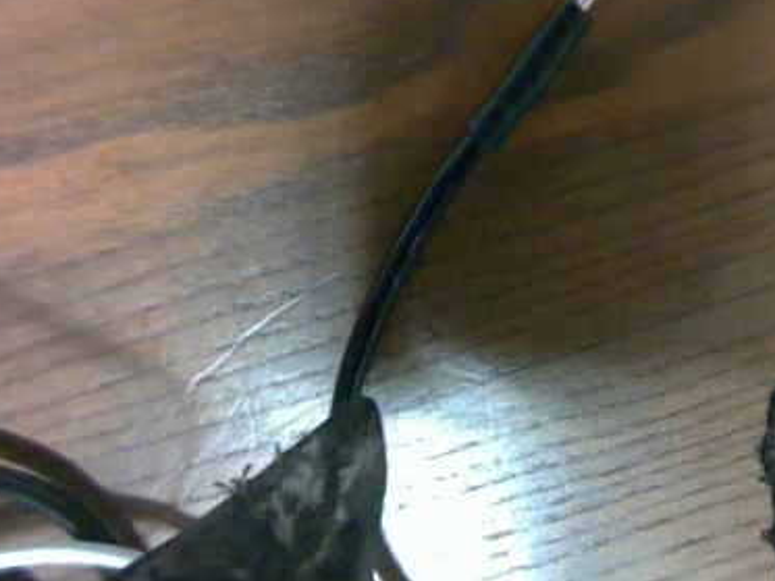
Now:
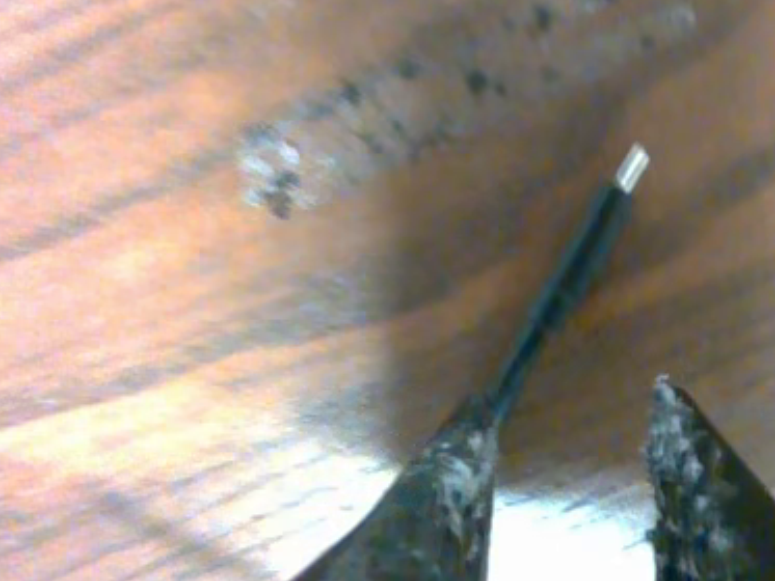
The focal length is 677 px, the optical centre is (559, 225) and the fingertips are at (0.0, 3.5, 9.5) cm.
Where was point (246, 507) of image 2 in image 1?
[137, 296]
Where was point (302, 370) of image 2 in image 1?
[207, 159]
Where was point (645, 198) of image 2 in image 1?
[590, 20]
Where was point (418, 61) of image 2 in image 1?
out of view
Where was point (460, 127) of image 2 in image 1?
out of view
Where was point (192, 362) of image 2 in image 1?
[80, 137]
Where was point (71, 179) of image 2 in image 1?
out of view
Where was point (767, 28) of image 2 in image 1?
out of view
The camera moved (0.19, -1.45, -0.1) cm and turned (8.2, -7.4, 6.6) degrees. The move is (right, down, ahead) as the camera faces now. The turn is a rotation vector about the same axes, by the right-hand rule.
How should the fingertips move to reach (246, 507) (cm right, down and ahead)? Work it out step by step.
In image 1: (137, 296)
Lens distortion: small
With the camera's turn undone = (137, 296) rotated by (-8.2, 7.4, -6.6) degrees = (255, 430)
Shift in y = 430 − 507 = -77 px
Pixels from centre = 430 − 225 = 205 px
Depth = (focal length × move down − pixels from centre × move ahead) / shift = (677 × (-1.45) − 205 × (-0.1)) / (-77) = (-981.65 − (-20.5)) / (-77) = -961.15 / (-77) = 12.5 cm
Right of the camera = (x − centre x) × depth / focal length = (246 − 559) × 12.5 / 677 = -5.8 cm
Down from the camera = (y − centre y) × depth / focal length = (507 − 225) × 12.5 / 677 = 5.2 cm
From the fingertips = (right, down, depth) − fingertips = (-5.8, 5.2, 12.5) − (0.0, 3.5, 9.5) = (-5.8, 1.7, 3.0) cm
Between the fingers? no
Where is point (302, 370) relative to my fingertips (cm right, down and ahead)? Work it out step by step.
In image 1: (207, 159)
Lens distortion: small
With the camera's turn undone = (207, 159) rotated by (-8.2, 7.4, -6.6) degrees = (312, 291)
Shift in y = 291 − 370 = -79 px
Pixels from centre = 291 − 225 = 66 px
Depth = (focal length × move down − pixels from centre × move ahead) / shift = (677 × (-1.45) − 66 × (-0.1)) / (-79) = (-981.65 − (-6.6)) / (-79) = -975.05 / (-79) = 12.3 cm
Right of the camera = (x − centre x) × depth / focal length = (302 − 559) × 12.3 / 677 = -4.7 cm
Down from the camera = (y − centre y) × depth / focal length = (370 − 225) × 12.3 / 677 = 2.6 cm
From the fingertips = (right, down, depth) − fingertips = (-4.7, 2.6, 12.3) − (0.0, 3.5, 9.5) = (-4.7, -0.9, 2.8) cm
Between the fingers? no
